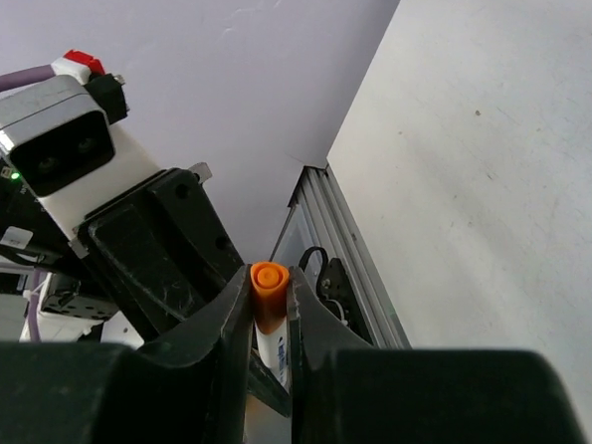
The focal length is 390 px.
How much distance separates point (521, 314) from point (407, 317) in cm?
13.4

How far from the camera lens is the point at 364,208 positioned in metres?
0.531

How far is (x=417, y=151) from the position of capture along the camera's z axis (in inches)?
17.52

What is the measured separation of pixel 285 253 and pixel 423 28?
47.2cm

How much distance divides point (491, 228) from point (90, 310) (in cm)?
33.7

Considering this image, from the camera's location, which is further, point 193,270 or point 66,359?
point 193,270

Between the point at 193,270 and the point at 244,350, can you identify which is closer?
the point at 244,350

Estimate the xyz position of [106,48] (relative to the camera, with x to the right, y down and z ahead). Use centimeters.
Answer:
(-26.2, -24.0, 53.5)

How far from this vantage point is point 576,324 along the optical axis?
0.256 meters

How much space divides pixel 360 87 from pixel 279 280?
21.10 inches

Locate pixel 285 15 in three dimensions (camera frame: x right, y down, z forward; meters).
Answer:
(-0.016, -0.293, 0.557)

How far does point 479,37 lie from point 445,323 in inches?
10.90

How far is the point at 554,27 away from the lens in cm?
30.9

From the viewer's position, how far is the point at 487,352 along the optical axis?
0.113ft

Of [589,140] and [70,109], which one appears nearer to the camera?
[70,109]

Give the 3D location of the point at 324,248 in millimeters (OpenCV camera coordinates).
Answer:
(46, 43, 627)

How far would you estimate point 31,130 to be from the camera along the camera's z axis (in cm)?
15.2

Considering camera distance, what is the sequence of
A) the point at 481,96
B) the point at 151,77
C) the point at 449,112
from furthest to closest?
the point at 151,77, the point at 449,112, the point at 481,96

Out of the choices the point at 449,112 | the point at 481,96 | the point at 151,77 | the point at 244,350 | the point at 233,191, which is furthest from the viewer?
the point at 233,191

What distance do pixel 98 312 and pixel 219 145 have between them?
413 millimetres

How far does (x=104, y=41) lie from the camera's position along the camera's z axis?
0.529m

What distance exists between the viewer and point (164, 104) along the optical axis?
60.1cm

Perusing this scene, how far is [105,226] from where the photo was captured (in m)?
0.175
